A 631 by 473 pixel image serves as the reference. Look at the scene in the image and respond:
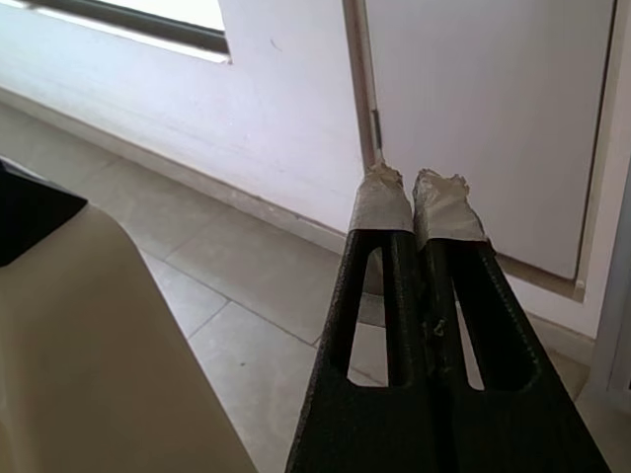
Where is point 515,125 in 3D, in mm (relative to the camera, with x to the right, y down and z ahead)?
(397, -219, 1232)

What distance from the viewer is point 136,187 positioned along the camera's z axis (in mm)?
2273

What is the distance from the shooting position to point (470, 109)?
1.283m

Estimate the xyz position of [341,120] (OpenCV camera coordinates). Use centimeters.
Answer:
(6.5, -27.8, 152.3)

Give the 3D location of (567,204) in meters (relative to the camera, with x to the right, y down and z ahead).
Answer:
(0.512, -0.065, 1.266)

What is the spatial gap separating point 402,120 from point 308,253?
1.882 feet

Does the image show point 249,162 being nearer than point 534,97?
No

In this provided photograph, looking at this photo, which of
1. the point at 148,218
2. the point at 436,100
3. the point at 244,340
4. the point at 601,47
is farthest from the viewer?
the point at 148,218

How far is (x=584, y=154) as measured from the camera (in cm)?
116.8

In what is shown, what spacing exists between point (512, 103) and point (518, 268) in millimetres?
428

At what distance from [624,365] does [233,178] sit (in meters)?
1.292

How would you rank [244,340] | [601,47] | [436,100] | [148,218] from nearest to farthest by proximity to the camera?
[601,47], [436,100], [244,340], [148,218]

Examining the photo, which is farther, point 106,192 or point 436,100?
point 106,192

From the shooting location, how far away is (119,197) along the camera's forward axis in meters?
2.256

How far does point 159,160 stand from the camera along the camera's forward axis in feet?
7.467

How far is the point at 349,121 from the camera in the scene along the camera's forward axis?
1.512 meters

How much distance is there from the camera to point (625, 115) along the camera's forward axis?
102.6 cm

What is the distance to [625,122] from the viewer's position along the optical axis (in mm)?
1035

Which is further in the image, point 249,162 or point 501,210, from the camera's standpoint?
point 249,162

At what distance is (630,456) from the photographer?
1.265 metres

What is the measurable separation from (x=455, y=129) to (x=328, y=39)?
342mm

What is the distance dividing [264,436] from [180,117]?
1027mm

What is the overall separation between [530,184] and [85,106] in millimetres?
1775
